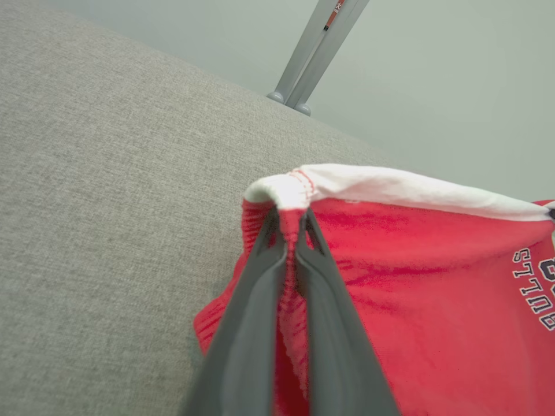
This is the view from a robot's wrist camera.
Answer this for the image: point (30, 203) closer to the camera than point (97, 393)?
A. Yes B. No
B. No
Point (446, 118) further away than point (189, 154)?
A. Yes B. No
A. Yes
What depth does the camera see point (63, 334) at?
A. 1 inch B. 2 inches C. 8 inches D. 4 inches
D. 4 inches
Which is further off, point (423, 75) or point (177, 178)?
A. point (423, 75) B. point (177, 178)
A. point (423, 75)
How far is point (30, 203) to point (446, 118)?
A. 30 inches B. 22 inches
A. 30 inches
